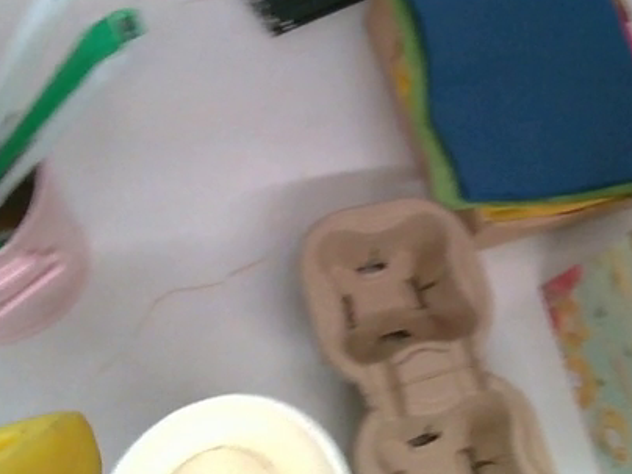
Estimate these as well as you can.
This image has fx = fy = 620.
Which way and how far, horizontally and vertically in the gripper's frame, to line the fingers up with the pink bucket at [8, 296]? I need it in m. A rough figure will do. 0.18 m left / 0.08 m down
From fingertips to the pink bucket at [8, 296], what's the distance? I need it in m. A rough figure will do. 0.25 m
